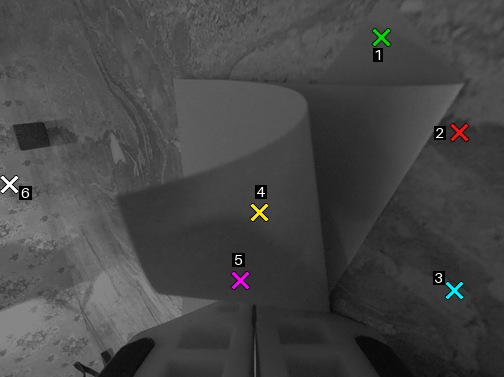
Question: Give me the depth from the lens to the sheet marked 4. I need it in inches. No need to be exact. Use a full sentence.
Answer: The sheet marked 4 appears at a camera distance of 2 inches.

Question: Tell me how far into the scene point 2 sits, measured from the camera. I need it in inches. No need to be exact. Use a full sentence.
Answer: In camera coordinates, point 2 has a depth of 2 inches.

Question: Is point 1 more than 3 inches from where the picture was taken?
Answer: no

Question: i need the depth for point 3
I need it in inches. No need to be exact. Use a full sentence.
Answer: Looking through the camera, point 3 is about 2 inches away.

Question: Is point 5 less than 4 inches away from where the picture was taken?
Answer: yes

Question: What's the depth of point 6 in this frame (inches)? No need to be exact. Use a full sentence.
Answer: Point 6 appears at a camera distance of 23 inches.

